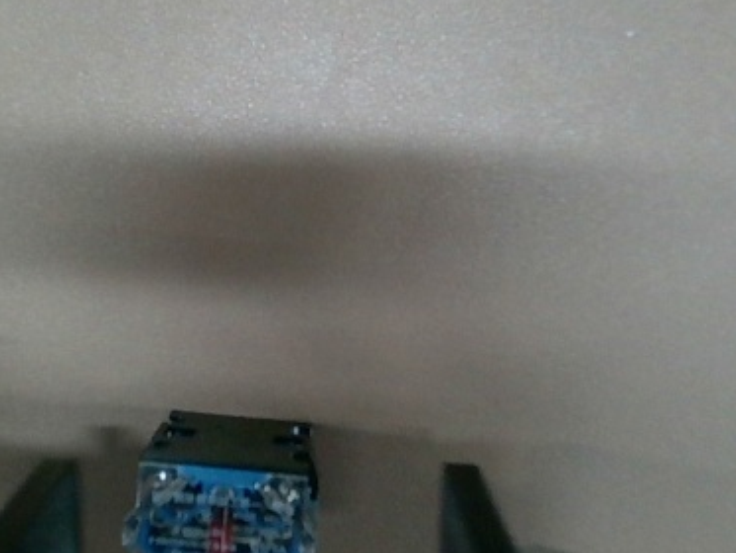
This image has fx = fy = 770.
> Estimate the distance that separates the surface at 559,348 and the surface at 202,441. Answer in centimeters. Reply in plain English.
The segment joining the surface at 559,348 and the surface at 202,441 has a length of 8.0 cm.
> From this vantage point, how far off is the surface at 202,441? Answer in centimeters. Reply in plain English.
Relative to the camera, the surface at 202,441 sits at a depth of 15.8 cm.
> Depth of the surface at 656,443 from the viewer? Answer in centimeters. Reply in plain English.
Relative to the camera, the surface at 656,443 sits at a depth of 17.9 cm.
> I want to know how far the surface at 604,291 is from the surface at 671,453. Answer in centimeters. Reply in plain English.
Measured in 3D, the distance from the surface at 604,291 to the surface at 671,453 is 4.1 cm.
